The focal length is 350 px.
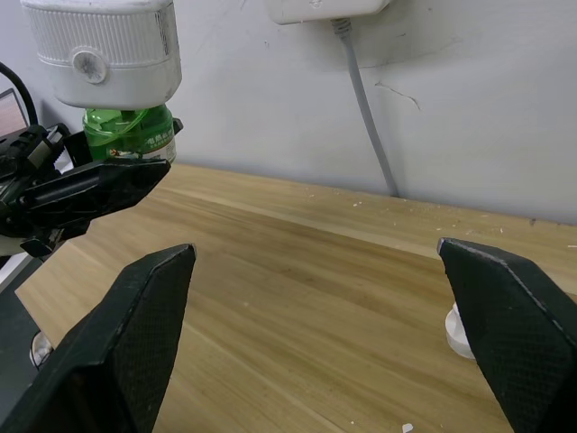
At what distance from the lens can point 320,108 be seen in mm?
305

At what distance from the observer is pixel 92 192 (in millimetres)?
172

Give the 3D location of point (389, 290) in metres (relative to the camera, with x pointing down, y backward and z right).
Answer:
(0.058, -0.266, 0.077)

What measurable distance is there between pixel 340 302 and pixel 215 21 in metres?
0.26

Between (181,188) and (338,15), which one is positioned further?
(181,188)

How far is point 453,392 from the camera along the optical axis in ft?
0.67

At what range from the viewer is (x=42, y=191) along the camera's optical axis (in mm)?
176

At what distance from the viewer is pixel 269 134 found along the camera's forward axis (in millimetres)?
383

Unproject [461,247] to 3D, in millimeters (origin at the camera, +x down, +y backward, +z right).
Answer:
(9, -90, 44)

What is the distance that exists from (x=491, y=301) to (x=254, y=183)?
0.38m

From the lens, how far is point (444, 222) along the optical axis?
288 mm

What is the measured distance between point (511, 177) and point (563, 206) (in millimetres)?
38

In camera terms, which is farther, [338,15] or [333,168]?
[333,168]

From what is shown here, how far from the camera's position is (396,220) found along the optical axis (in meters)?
0.31

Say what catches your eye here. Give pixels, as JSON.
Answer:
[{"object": "small white cap", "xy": [459, 331]}]

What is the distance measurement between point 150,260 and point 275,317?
0.22m

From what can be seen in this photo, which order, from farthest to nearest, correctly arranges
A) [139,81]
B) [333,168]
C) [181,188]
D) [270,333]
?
[181,188] > [333,168] > [270,333] > [139,81]

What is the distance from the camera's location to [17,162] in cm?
17.9
